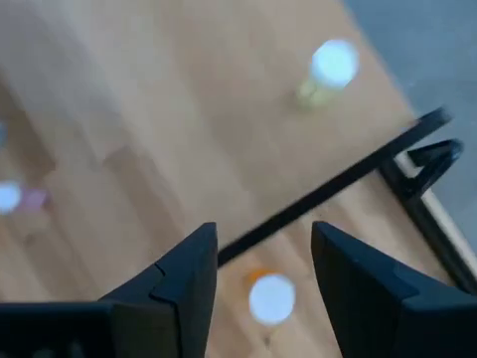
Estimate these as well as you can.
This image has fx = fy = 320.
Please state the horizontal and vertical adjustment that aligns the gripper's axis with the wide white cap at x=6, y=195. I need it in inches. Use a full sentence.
In the gripper frame, pointing the fingers straight at the wide white cap at x=6, y=195 calls for a shift of 9.4 inches to the left and 2.7 inches down.
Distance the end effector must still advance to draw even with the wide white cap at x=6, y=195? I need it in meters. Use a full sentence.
The fingertips would draw even with the wide white cap at x=6, y=195 after a forward move of 0.192 meters.
